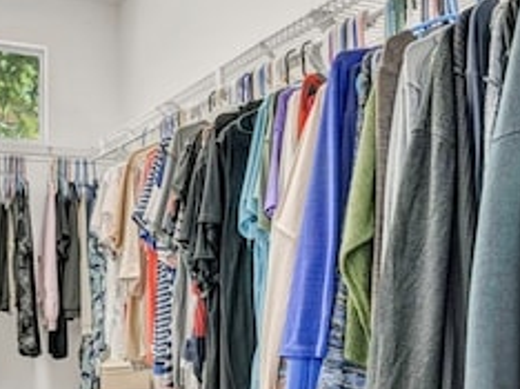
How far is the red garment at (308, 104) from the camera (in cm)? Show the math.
Edges: (322, 74), (298, 136)
Actual span: about 13.6 cm
Span in the image = sqrt((322 - 298)^2 + (136 - 74)^2) = 66 px
Focal length: about 560 px
Distance = focal length * actual span / span in the image = 560 * 13.6 / 66 = 115.4 cm
